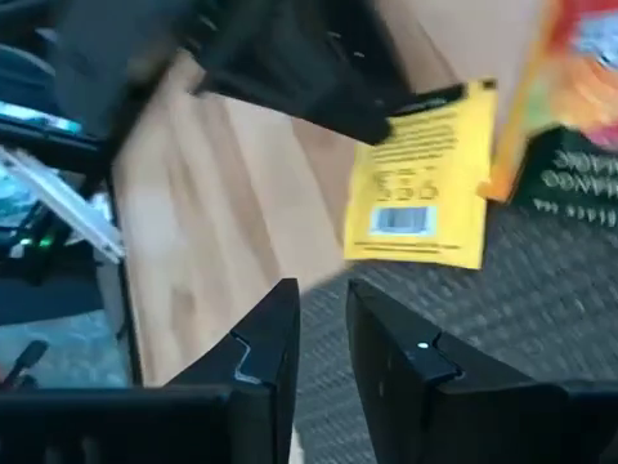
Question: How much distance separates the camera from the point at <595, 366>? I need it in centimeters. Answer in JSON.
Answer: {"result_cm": 13.3}

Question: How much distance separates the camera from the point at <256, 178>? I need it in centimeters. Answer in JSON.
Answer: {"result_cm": 26.4}

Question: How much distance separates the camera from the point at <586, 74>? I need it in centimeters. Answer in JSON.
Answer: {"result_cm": 14.2}

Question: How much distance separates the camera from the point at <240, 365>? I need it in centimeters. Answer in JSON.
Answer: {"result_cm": 6.3}

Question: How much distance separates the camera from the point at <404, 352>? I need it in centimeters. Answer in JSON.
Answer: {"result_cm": 7.0}

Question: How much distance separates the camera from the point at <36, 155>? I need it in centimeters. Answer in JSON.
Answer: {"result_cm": 38.6}

